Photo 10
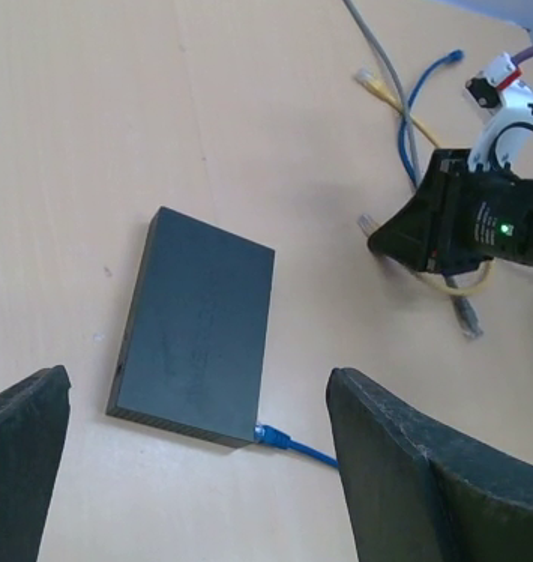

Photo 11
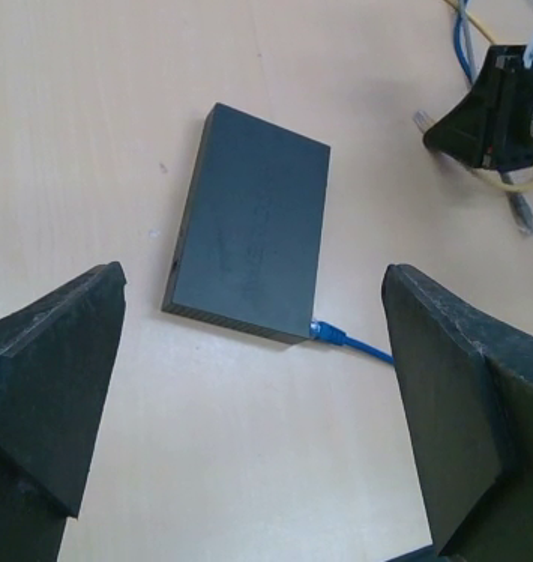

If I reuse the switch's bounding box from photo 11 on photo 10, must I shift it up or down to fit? Down.
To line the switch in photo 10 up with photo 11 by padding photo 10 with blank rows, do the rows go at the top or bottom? Bottom.
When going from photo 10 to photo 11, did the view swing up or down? Down.
